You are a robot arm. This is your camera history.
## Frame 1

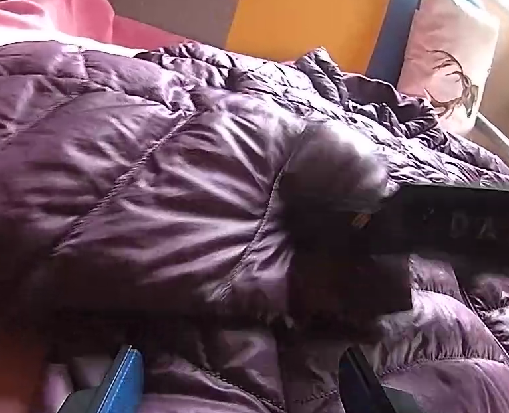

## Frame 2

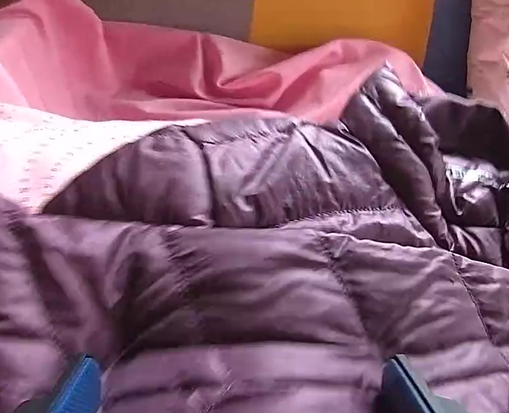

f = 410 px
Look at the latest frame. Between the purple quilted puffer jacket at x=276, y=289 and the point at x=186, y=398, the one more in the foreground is the point at x=186, y=398.
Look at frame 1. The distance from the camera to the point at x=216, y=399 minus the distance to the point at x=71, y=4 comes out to -22.6 inches.
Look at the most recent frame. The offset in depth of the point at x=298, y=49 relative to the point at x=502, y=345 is 25.0 inches.
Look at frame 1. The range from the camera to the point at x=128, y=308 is 5.0 inches.
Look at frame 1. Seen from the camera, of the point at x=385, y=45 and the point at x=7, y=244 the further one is the point at x=385, y=45.
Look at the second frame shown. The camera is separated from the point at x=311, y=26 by 29.3 inches.
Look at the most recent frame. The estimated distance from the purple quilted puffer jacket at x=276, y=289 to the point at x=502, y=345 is 3.5 inches.
